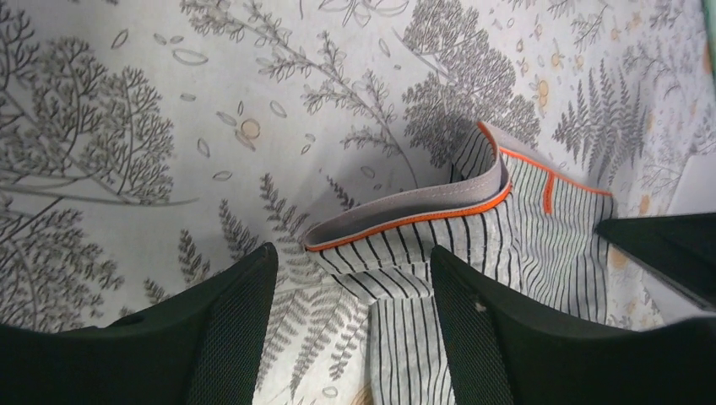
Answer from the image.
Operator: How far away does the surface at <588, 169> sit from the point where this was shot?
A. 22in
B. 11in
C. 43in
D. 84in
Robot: B
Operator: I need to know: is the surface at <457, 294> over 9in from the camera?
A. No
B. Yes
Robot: A
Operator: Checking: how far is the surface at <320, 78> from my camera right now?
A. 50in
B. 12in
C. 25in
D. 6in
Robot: D
